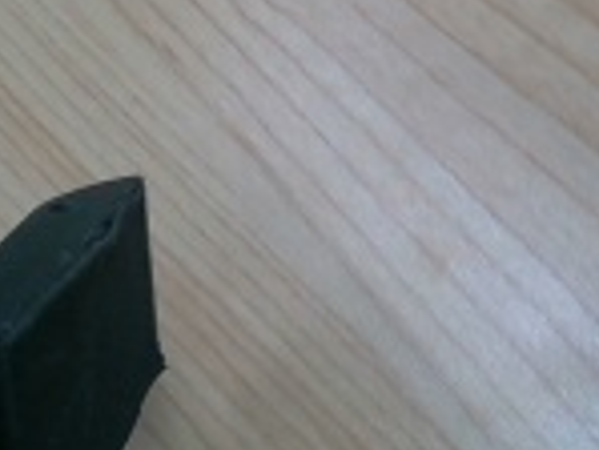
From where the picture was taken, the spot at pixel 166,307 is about 12.5 centimetres away.
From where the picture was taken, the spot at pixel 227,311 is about 12.3 centimetres away.
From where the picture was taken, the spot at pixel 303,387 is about 11.7 centimetres away.
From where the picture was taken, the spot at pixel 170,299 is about 12.6 centimetres away.
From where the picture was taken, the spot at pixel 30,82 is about 14.6 centimetres away.
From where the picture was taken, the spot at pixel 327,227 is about 12.6 centimetres away.
